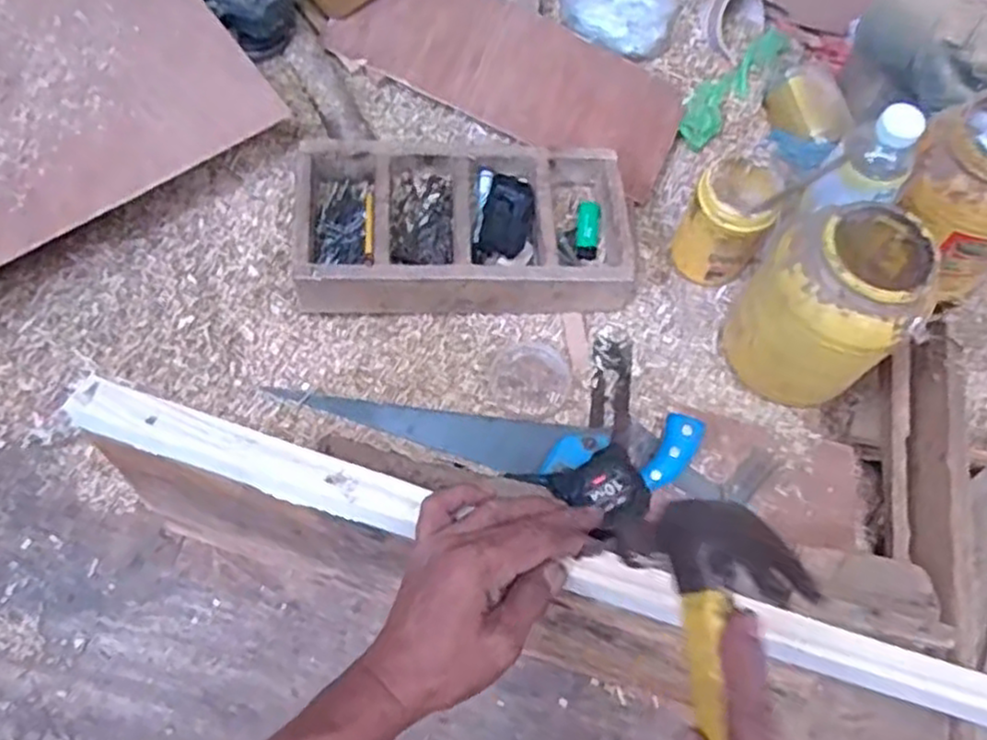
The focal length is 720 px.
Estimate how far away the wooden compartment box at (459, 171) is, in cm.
83.2
